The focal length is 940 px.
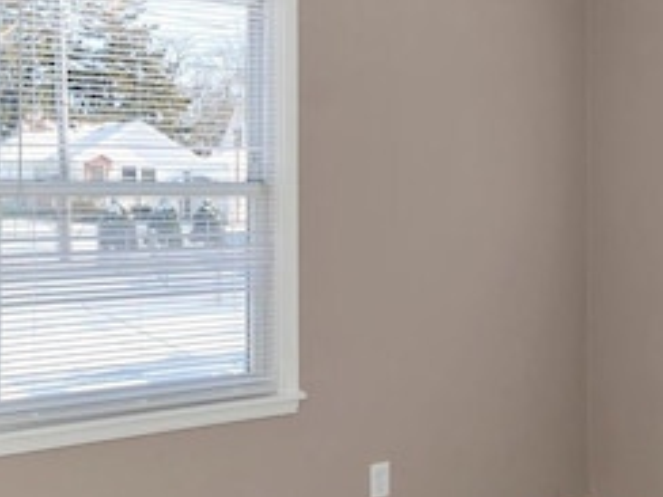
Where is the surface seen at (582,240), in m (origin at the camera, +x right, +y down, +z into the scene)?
(1.05, -0.04, 3.88)

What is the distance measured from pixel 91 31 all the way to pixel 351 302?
127cm

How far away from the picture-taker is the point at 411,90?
11.3ft

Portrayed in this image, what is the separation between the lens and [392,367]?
3.47m

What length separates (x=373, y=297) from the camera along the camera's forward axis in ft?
11.2

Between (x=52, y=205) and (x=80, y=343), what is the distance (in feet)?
1.40

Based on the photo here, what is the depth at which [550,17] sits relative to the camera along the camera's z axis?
3.74 m

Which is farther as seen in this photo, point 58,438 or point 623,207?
point 623,207

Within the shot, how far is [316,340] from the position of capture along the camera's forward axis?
10.8ft

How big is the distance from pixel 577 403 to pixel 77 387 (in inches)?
80.9

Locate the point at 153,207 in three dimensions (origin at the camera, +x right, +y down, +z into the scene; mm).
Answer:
(-558, -132, 3008)

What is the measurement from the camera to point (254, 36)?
10.4ft

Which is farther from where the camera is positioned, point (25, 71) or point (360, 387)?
point (360, 387)

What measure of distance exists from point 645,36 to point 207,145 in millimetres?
1761

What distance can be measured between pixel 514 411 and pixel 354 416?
2.41 ft

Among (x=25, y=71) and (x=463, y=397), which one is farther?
(x=463, y=397)

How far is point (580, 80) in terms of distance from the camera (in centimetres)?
382

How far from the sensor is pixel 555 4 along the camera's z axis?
3.75 meters

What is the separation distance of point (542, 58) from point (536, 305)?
3.28ft

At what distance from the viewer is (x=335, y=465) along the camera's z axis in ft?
11.1

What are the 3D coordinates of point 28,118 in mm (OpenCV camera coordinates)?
(-882, -385, 2792)
